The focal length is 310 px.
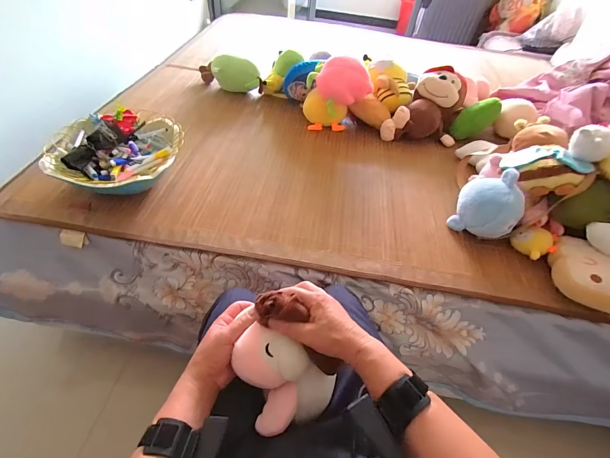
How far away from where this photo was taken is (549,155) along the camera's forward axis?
0.721m

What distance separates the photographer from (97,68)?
1.776 metres

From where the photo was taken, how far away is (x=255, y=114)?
109.4cm

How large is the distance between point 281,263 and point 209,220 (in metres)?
0.205

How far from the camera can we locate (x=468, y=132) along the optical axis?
1085 millimetres

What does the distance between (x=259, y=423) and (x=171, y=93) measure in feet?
3.573

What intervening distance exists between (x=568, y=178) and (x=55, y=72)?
6.848 feet

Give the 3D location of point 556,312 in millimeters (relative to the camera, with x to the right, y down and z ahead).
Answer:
(527, 175, 653)

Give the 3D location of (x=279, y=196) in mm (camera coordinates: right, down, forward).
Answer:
(-66, -83, 799)

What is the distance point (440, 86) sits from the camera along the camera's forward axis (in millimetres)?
1038

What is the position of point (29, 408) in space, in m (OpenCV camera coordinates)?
(-1.068, 0.697, 1.208)

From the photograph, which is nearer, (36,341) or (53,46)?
(36,341)

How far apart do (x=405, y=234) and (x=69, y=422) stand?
1555 millimetres

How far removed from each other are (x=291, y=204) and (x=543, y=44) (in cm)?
222.0

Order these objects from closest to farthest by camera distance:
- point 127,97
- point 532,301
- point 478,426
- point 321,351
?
point 321,351
point 532,301
point 127,97
point 478,426

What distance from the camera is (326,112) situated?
3.346 feet

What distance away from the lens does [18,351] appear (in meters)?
1.198

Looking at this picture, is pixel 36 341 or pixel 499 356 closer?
pixel 499 356

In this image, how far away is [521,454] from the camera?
1.321m

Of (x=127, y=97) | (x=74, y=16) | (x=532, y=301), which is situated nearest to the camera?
(x=532, y=301)

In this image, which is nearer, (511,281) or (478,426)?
(511,281)

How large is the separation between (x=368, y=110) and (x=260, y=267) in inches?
25.90

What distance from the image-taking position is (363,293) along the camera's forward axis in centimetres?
68.6
